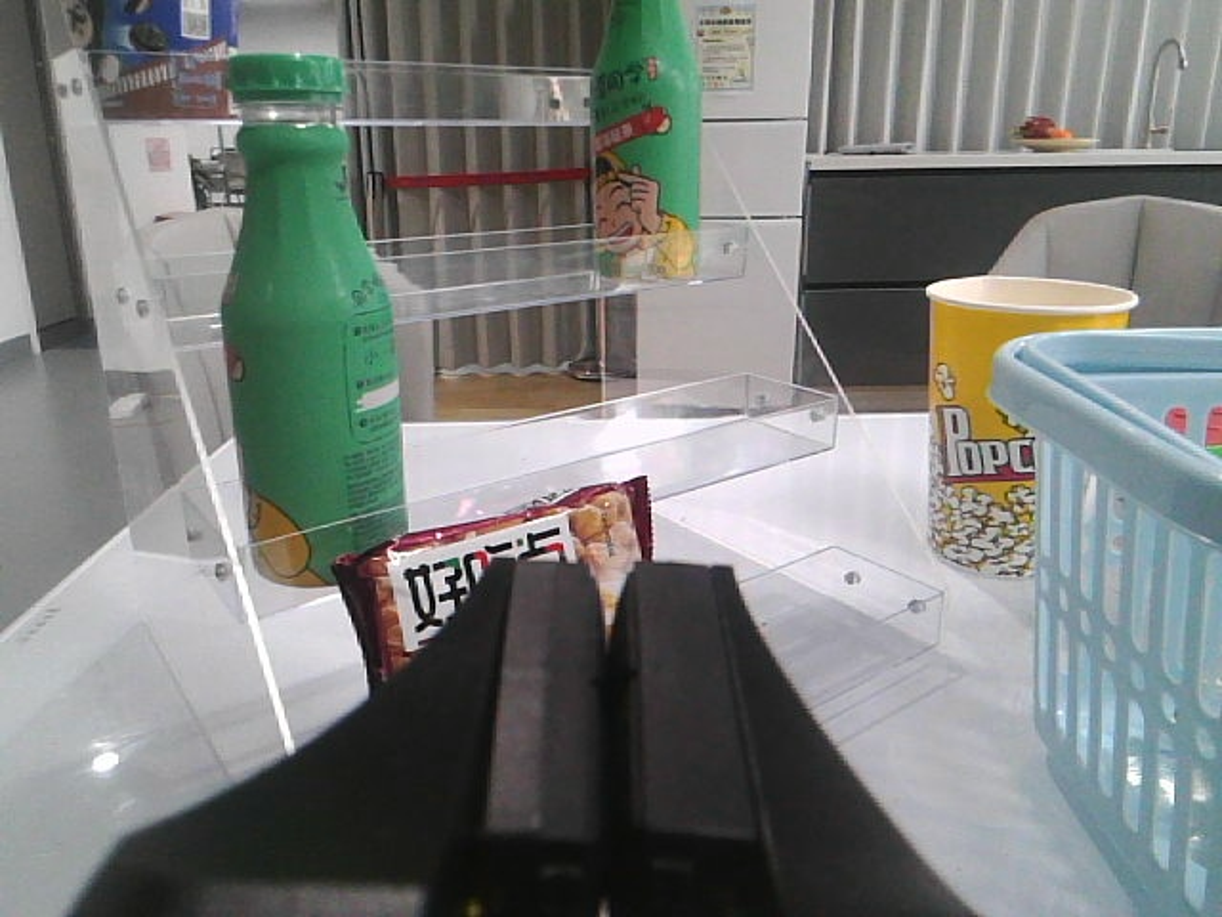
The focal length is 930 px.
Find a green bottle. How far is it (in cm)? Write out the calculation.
Location: (312, 363)
Endpoints: (224, 325), (389, 309)
Span in the image = sqrt((389 - 224)^2 + (325 - 309)^2) = 166 px
Physical span: about 6.1 cm
Distance from the camera = focal length * physical span / span in the image = 930 * 6.1 / 166 = 34.2 cm
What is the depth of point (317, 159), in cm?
34.8
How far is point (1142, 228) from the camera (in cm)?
163.3
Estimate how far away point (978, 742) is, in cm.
44.4
